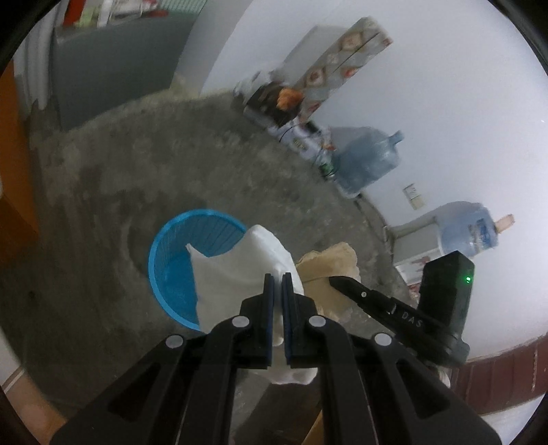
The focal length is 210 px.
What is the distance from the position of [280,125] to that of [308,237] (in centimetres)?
53.5

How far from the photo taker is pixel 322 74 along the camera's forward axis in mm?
822

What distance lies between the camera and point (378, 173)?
1031 millimetres

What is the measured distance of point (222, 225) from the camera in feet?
1.54

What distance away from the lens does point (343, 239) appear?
3.347ft

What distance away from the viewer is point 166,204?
605mm

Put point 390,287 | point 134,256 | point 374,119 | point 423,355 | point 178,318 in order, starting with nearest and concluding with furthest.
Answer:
point 423,355
point 178,318
point 134,256
point 374,119
point 390,287

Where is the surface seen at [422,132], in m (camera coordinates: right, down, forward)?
(0.833, -0.553, 0.871)

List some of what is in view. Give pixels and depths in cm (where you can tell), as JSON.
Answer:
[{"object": "crumpled white tissue", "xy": [240, 267]}, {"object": "large water bottle", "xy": [366, 161]}, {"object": "grey concrete floor", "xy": [171, 154], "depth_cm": 67.2}, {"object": "blue plastic basket", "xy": [192, 240]}]

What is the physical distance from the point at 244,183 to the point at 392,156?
2.575ft

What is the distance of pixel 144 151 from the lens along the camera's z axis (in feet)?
2.01

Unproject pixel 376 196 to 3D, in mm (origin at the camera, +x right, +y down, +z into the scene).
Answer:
(689, -228, 1284)

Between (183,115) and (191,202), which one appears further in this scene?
(183,115)

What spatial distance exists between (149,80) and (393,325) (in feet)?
3.49

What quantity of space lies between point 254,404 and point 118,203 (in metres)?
0.76

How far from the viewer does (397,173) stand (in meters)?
1.11

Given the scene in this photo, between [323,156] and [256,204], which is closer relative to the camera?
[256,204]

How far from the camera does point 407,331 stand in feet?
0.42
